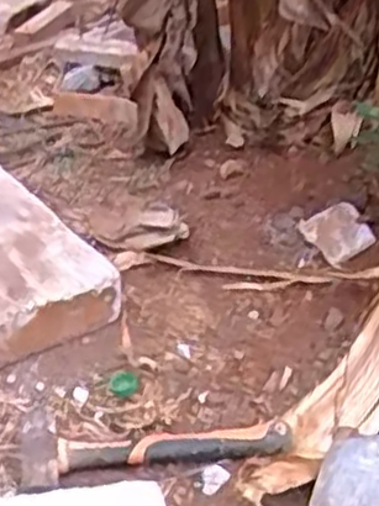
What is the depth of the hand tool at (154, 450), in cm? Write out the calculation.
Edges: (19, 461), (287, 426)
Real size across the line of sight ~ 28.4 cm
Size in pixels = sqrt((287 - 19)**2 + (461 - 426)**2) = 270 px
Focal length ~ 870 px
Distance = focal length * real size / size in pixels = 870 * 28.4 / 270 = 91.5 cm
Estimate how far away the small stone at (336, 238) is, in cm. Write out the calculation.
Edges: (305, 240), (356, 208)
Real size across the line of sight ~ 7.8 cm
Size in pixels = sqrt((356 - 305)**2 + (240 - 208)**2) = 60 px
Distance = focal length * real size / size in pixels = 870 * 7.8 / 60 = 113.1 cm
